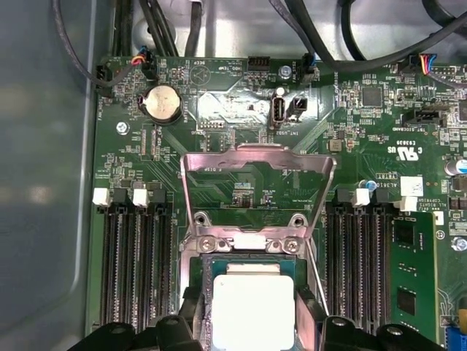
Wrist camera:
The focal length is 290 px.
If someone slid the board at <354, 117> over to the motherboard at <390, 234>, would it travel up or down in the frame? down
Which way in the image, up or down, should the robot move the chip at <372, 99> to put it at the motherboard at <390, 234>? down
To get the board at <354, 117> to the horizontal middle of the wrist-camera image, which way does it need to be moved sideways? left
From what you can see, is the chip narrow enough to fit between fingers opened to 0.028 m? Yes.
